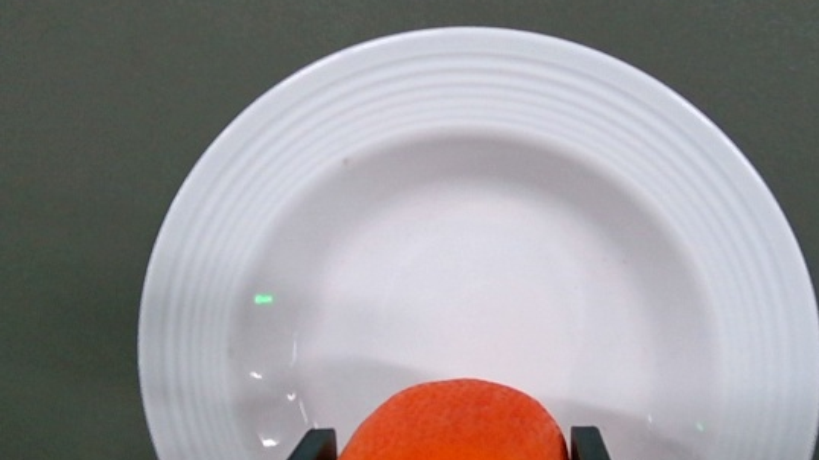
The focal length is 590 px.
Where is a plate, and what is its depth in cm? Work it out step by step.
Location: (495, 204)
Endpoints: (147, 270), (808, 280)
Span in the image = √((808 - 147)² + (280 - 270)²) = 661 px
Real span ≈ 20.9 cm
Distance from the camera = focal length · real span / span in the image = 590 · 20.9 / 661 = 18.7 cm
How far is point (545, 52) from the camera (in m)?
0.176
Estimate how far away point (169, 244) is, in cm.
18.9
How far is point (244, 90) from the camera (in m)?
0.215
